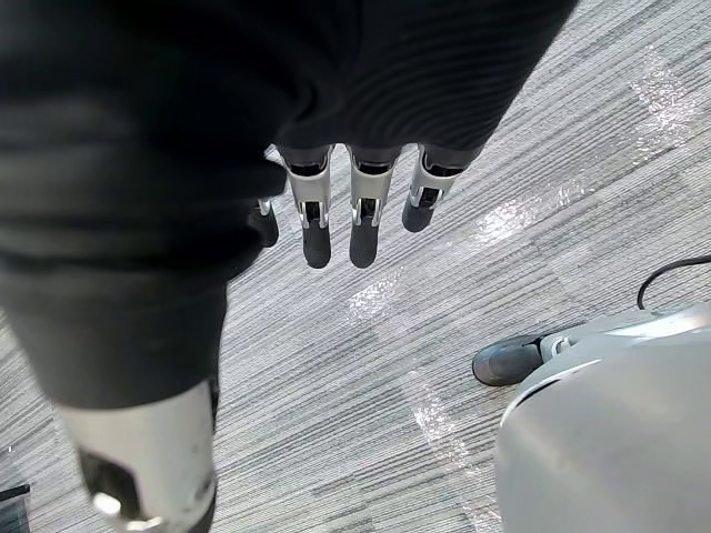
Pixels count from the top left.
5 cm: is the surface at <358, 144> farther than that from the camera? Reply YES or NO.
YES
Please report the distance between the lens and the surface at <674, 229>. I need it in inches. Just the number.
18.0
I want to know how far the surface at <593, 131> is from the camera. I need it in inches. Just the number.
20.1
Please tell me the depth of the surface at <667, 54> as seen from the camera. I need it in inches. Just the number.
19.0
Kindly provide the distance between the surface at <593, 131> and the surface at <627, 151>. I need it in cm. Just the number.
5.6
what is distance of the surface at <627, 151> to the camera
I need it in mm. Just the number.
491
